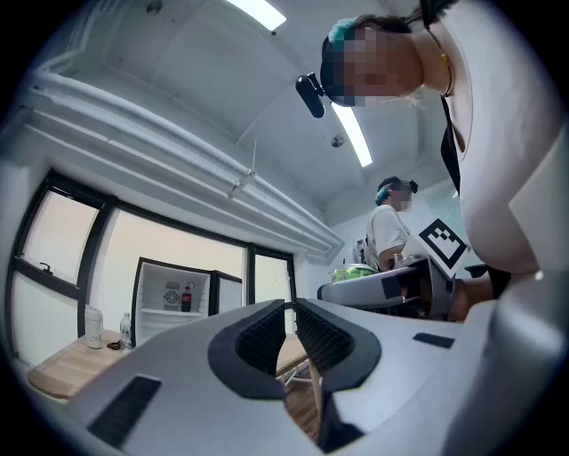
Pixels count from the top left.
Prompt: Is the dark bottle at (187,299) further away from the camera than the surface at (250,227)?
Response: nope

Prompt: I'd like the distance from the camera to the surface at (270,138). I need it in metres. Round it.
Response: 2.0 m

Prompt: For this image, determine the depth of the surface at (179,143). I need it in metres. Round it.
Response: 0.7 m

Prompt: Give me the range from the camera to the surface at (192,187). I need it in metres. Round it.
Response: 1.2 m

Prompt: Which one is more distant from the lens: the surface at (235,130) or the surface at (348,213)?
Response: the surface at (348,213)

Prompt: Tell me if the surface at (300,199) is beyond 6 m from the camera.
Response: nope

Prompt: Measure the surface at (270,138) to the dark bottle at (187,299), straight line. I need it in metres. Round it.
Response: 2.4 m

